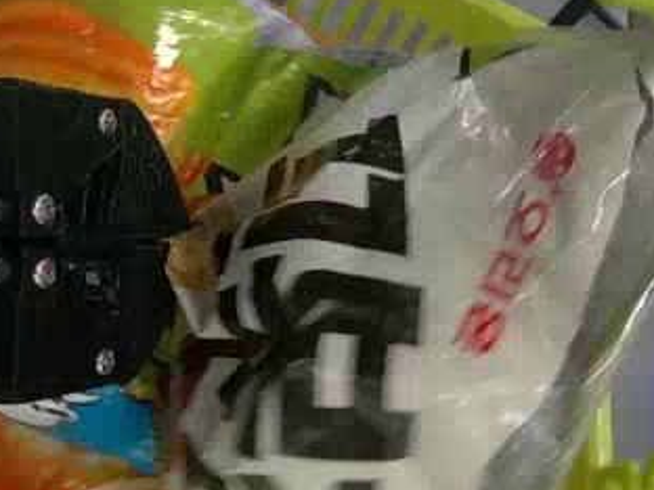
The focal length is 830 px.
For pixel (30, 285) versus pixel (116, 109), the deeper object is pixel (116, 109).
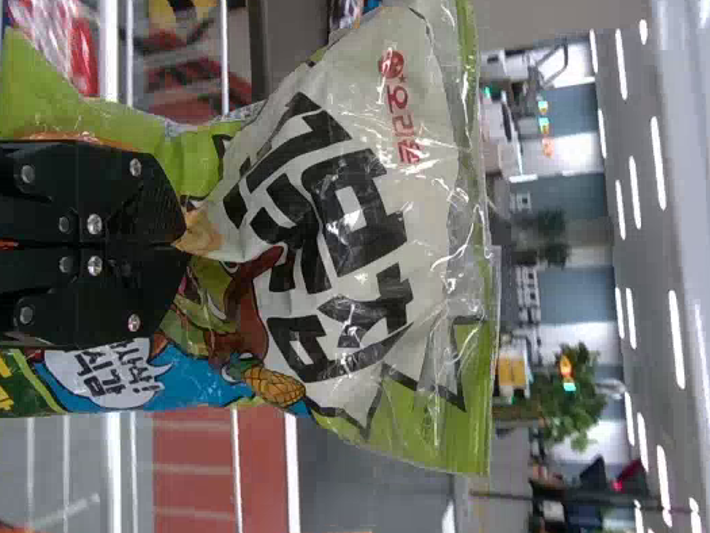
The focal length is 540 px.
For pixel (295, 2) versus pixel (510, 401), the deeper object is pixel (510, 401).
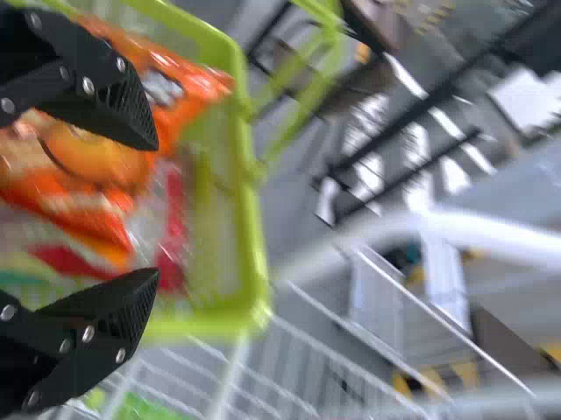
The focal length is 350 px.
For pixel (15, 36) versus pixel (334, 257), the deeper object is pixel (334, 257).
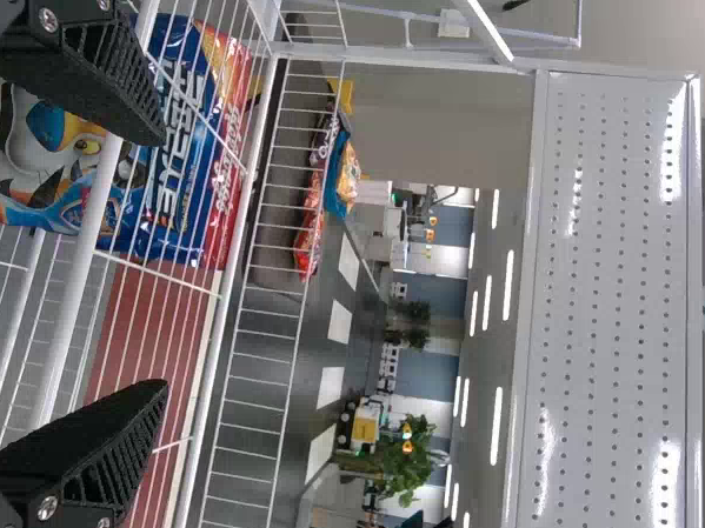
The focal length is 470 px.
For pixel (94, 502) versus pixel (512, 476), the deeper object is pixel (512, 476).
